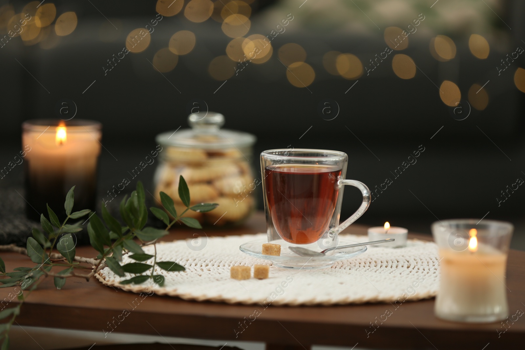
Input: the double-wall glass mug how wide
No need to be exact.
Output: Looks like 12 cm.
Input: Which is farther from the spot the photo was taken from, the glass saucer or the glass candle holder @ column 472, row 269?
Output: Farther: the glass saucer
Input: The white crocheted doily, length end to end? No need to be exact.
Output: It measures roughly 35 cm.
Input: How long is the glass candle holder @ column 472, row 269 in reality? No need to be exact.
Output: I'd put the glass candle holder @ column 472, row 269 at 9 cm.
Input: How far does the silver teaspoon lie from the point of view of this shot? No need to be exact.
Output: Roughly 89 cm.
